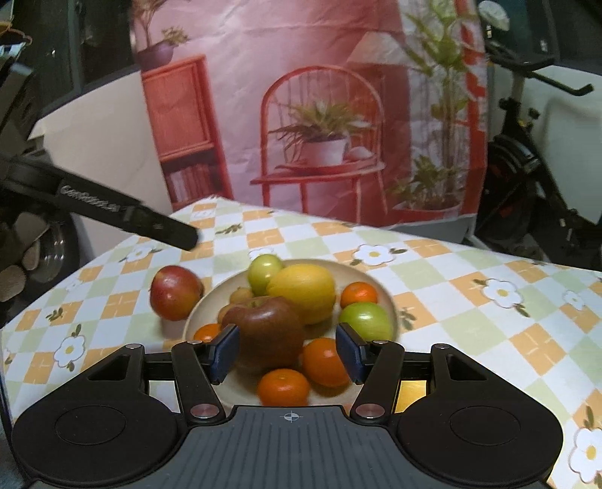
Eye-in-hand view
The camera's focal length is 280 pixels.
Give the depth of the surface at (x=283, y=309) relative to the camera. 205 mm
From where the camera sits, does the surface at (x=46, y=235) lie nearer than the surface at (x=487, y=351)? Nope
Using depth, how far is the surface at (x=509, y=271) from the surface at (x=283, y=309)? 316 mm
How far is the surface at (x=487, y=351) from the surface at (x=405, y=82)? 913 mm
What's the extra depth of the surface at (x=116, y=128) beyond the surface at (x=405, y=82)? 189 mm
